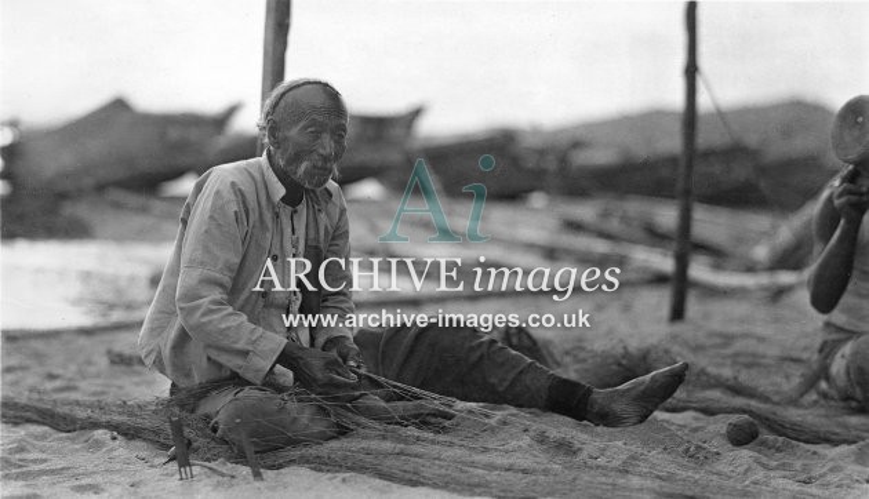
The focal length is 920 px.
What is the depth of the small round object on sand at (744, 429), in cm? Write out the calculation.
Endpoints: (724, 431), (760, 431)
True span ~ 12.7 cm
Span in pixels = 760 - 724 = 36 px
Depth = focal length * true span / span in pixels = 920 * 12.7 / 36 = 324.6 cm
